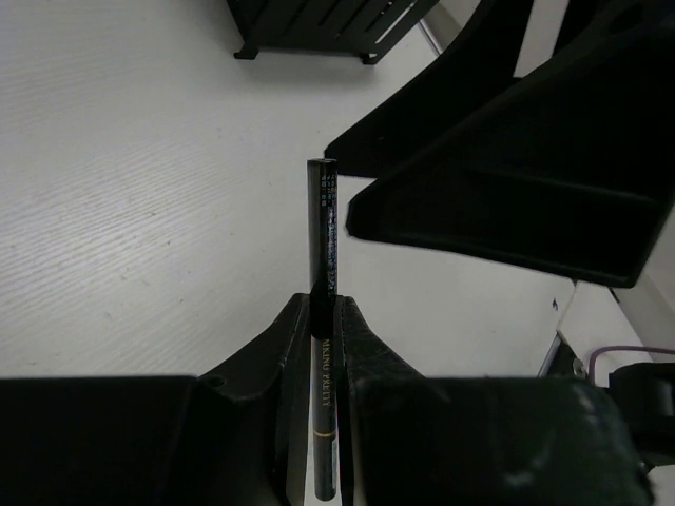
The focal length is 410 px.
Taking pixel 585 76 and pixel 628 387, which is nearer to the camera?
pixel 585 76

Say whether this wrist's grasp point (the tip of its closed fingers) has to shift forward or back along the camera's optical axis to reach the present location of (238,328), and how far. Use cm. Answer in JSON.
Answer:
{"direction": "forward", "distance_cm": 14.7}

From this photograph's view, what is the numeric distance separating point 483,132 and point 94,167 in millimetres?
261

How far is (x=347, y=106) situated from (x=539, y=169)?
1.170 ft

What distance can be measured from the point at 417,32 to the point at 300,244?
0.395 m

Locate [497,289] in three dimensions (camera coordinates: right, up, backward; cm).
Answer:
(18.9, -3.7, -49.6)

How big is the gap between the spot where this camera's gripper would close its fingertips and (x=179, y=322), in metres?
0.163

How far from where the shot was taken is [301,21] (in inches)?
13.84

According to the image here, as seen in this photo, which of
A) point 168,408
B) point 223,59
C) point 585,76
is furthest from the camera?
point 223,59

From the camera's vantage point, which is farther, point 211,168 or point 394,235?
point 211,168

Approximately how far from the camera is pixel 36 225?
24.2cm

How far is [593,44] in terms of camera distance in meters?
0.095

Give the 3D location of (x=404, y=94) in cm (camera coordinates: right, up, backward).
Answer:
(2.6, 6.7, -16.6)

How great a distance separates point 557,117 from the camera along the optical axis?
10.3cm

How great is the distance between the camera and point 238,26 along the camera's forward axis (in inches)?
14.73

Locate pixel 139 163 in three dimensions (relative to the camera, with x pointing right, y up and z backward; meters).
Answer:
(-0.141, 0.067, -0.289)

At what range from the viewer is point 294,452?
0.080 m

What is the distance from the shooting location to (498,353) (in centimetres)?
46.2

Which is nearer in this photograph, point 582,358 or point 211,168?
point 211,168

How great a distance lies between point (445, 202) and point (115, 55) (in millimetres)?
303

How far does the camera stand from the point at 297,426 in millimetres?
86

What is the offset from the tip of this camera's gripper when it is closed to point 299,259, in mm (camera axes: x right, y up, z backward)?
(-29, 15, -194)

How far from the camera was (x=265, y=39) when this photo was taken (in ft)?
1.163

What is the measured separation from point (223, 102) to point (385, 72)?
232 millimetres

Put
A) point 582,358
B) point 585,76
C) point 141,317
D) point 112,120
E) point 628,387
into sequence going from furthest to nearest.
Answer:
point 582,358, point 628,387, point 112,120, point 141,317, point 585,76

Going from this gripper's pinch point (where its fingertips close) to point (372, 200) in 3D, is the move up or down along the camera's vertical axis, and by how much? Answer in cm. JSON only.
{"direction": "up", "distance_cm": 3.2}

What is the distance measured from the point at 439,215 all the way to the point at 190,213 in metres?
0.232
